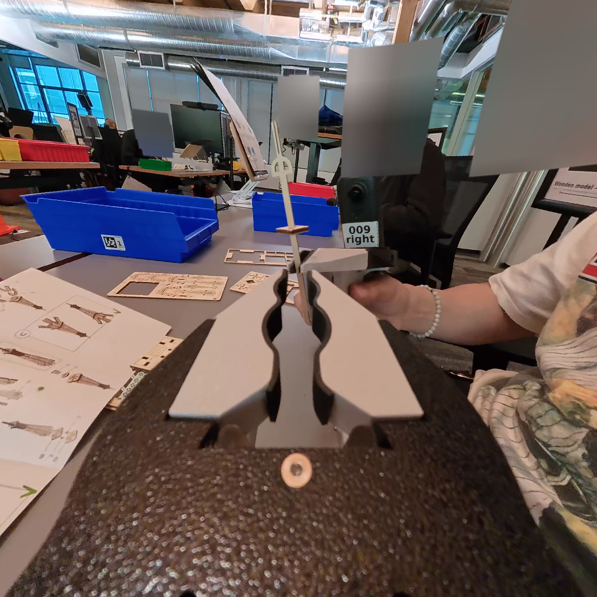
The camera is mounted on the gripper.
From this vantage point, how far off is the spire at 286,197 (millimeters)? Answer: Roughly 140 mm.
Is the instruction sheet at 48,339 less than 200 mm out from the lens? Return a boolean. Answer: False
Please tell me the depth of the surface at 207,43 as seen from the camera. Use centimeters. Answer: Roughly 476.9 cm.
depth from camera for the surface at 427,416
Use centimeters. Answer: Roughly 6.4 cm.
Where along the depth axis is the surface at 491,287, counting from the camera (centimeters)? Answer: Roughly 35.8 cm.
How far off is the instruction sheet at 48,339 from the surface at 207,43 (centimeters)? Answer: Roughly 682.5 cm.
